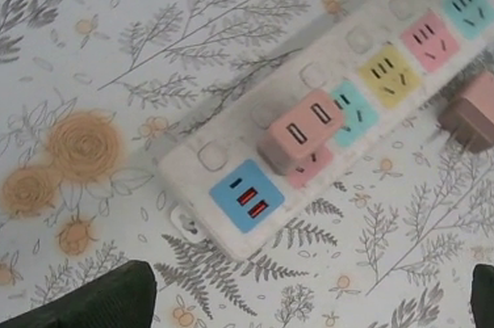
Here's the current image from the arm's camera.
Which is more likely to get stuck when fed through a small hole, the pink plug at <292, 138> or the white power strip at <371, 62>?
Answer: the white power strip
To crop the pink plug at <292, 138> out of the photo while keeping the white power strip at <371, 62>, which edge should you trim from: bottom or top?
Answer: bottom
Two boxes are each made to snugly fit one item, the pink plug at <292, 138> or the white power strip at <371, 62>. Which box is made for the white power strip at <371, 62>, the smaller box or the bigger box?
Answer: the bigger box
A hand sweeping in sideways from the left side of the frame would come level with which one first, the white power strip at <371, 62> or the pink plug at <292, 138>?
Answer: the pink plug
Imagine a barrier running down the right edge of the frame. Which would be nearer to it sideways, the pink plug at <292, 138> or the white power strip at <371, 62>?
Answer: the white power strip
